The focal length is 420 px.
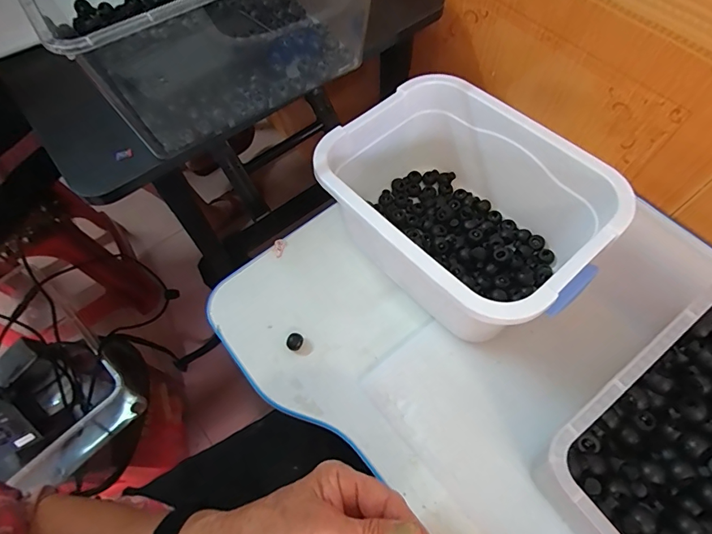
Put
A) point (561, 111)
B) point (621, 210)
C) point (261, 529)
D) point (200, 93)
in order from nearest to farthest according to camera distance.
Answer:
point (261, 529)
point (621, 210)
point (200, 93)
point (561, 111)

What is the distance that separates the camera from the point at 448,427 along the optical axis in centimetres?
39.0

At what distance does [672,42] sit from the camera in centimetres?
39.4

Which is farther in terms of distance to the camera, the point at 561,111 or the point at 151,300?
the point at 151,300

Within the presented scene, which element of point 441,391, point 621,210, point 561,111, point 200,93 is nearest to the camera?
point 621,210

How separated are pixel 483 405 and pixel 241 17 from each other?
50.7cm

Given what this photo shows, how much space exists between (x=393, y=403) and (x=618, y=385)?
7.86 inches

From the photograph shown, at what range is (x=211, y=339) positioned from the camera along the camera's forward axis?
3.686 ft

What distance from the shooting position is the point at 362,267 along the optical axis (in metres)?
0.481

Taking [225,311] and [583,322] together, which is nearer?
[583,322]

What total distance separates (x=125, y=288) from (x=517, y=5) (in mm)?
1002

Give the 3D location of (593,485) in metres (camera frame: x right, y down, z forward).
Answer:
(0.151, 0.139, 0.268)

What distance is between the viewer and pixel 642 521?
0.261m

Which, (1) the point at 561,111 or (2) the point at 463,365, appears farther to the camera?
(1) the point at 561,111

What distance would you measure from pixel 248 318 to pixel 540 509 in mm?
326

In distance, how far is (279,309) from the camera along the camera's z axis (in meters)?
0.465

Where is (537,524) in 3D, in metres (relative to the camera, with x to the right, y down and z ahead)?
(0.152, 0.217, 0.355)

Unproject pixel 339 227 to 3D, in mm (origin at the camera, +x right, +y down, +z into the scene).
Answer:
(-19, -47, 501)

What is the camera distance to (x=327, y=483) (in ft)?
0.905

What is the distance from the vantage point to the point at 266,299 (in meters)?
0.471

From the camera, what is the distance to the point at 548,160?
1.345ft

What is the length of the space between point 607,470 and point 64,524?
1.279 ft

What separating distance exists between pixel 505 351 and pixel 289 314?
22.7 cm
